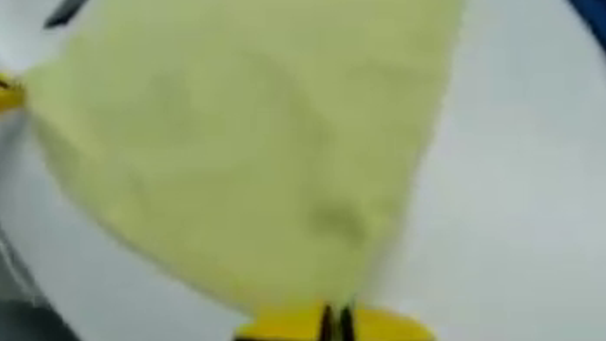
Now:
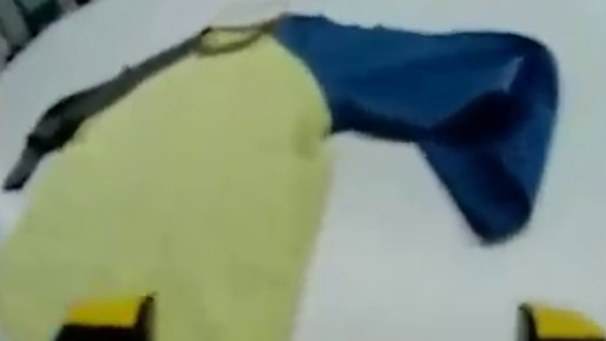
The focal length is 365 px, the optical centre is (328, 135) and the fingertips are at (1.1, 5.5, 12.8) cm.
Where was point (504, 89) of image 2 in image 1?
out of view
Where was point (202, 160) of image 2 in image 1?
out of view
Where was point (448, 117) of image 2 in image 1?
out of view
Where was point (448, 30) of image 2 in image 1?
out of view
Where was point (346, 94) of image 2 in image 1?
out of view
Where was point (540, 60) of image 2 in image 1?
out of view
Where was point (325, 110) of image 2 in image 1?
out of view
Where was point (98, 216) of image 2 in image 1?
[173, 23]
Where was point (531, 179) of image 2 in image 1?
out of view
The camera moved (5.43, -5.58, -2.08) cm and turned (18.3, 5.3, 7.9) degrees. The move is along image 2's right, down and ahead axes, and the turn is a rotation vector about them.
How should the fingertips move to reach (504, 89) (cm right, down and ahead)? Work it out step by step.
In image 1: out of view, so can't triangulate
Estimated depth: about 21.6 cm
Right of the camera: about 11.4 cm
Down from the camera: about -3.0 cm
Offset = (right, down, depth) - fingertips = (11.4, -3.0, 21.6) - (1.1, 5.5, 12.8) = (10.3, -8.5, 8.8) cm
Between the fingers? no
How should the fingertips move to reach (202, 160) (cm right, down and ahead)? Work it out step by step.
In image 1: out of view, so can't triangulate
Estimated depth: about 28.1 cm
Right of the camera: about -10.1 cm
Down from the camera: about 2.0 cm
Offset = (right, down, depth) - fingertips = (-10.1, 2.0, 28.1) - (1.1, 5.5, 12.8) = (-11.2, -3.5, 15.3) cm
Between the fingers? no
